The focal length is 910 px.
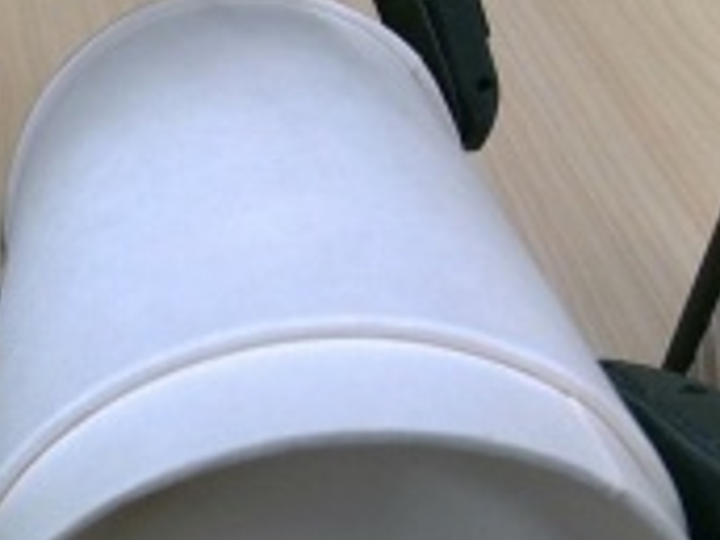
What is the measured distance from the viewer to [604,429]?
0.07m

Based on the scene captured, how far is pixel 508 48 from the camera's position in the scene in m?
0.40

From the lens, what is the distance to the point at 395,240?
7.7 centimetres

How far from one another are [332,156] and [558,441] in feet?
0.12

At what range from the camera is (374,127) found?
0.10 metres

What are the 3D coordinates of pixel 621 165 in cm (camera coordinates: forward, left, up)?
(35.9, -9.3, 3.7)

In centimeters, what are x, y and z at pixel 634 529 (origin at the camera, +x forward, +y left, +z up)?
(7.1, -2.0, -1.9)

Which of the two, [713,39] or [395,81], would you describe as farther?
[713,39]

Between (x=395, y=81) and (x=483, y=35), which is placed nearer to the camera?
(x=395, y=81)

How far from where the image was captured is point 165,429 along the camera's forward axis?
0.06 m

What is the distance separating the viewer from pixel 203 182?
8.3 cm

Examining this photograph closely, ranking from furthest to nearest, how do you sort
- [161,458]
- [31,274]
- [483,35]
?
1. [483,35]
2. [31,274]
3. [161,458]

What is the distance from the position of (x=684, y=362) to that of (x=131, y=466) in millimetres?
209

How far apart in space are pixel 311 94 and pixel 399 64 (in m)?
0.04

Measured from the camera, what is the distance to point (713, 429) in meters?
0.08

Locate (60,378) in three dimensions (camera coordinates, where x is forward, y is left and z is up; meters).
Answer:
(0.067, 0.023, -0.008)

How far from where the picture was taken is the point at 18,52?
41.4cm

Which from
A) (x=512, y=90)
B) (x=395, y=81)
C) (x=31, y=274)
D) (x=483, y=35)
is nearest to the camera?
(x=31, y=274)

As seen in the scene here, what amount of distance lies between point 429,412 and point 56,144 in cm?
6.5

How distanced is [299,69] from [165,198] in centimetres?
3.0

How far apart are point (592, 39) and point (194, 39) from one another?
1.020ft

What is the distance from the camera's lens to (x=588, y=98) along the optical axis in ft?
1.25

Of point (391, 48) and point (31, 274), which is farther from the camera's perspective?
point (391, 48)
